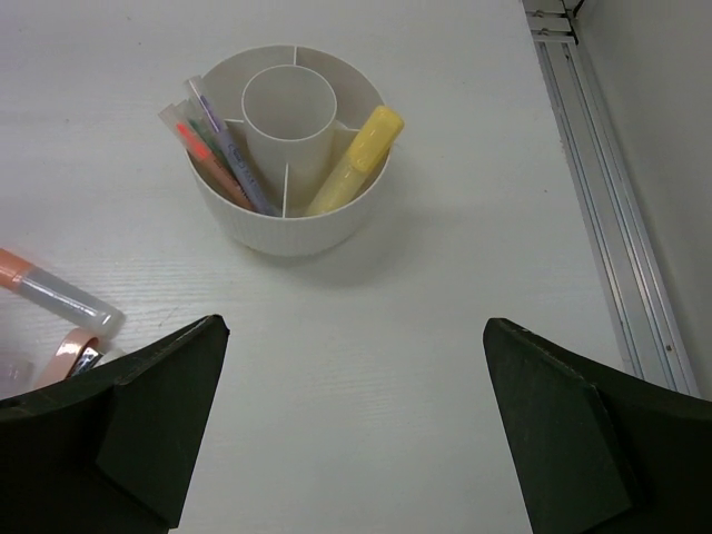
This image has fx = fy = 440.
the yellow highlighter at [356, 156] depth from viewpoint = 0.305m.
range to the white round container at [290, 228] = 0.292m.
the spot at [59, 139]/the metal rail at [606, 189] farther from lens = The metal rail at [606, 189].
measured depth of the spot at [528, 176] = 0.434m.
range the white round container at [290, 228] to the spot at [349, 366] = 0.126m.
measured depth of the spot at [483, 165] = 0.432m.
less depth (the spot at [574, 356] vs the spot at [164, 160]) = The spot at [574, 356].
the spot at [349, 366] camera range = 0.349m.
